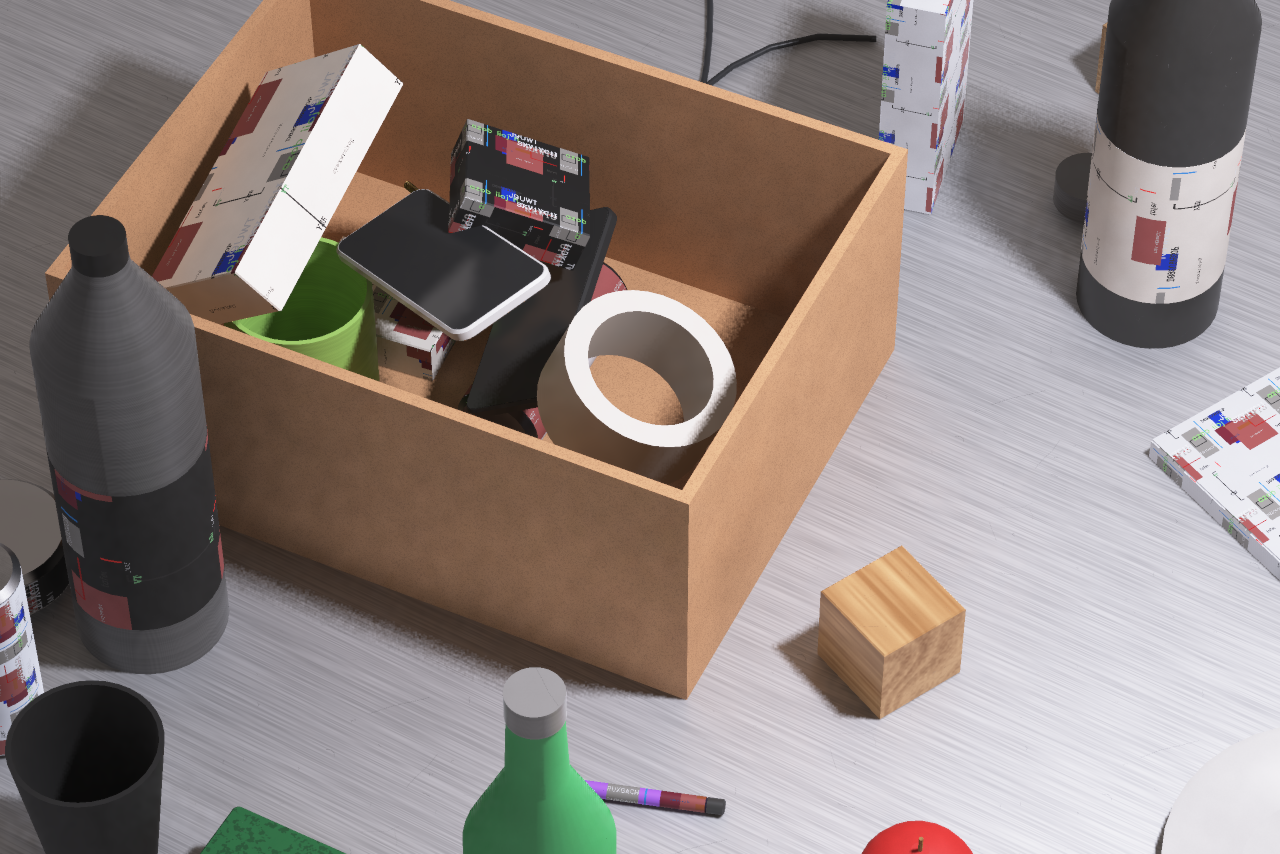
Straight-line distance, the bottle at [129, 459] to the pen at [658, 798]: 0.35 metres.
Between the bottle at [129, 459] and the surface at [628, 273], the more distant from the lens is the surface at [628, 273].
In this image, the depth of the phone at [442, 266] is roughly 2.28 metres.
